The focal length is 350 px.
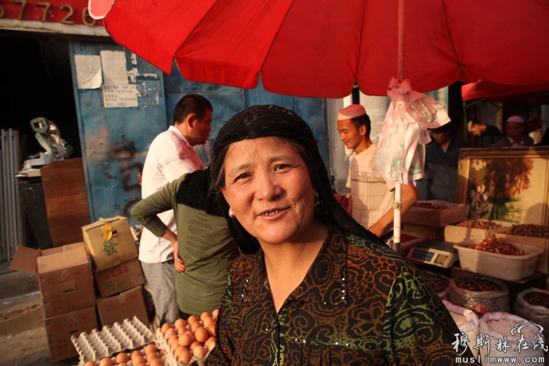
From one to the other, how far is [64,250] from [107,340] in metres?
1.92

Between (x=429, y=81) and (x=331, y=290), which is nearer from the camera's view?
(x=331, y=290)

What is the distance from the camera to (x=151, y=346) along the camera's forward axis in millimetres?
2475

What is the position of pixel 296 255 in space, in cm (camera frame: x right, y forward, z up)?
(8, 126, -26)

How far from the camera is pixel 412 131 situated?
2182 millimetres

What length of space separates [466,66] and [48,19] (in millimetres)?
5827

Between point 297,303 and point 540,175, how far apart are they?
132 inches

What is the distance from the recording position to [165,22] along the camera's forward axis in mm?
2252

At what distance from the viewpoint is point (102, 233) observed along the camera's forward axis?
3.93m

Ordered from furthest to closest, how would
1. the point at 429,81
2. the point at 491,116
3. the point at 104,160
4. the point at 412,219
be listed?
the point at 491,116
the point at 104,160
the point at 412,219
the point at 429,81

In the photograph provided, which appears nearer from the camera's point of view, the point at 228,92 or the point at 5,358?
the point at 5,358

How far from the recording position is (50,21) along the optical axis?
17.5 ft

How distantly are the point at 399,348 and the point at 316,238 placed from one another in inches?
17.2

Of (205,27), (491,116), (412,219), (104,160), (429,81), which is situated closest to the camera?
(205,27)

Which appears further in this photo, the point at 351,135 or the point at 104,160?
the point at 104,160

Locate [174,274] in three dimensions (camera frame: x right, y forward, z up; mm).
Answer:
(-910, 3139, -827)

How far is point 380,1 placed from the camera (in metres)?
2.62

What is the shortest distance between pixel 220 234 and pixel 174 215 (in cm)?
43

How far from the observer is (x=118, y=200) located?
593cm

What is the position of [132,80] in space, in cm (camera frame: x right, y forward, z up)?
(-242, 589, 174)

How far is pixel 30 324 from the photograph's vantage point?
4484 mm

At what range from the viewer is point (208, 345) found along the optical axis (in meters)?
2.31

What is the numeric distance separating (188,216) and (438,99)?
6.72m
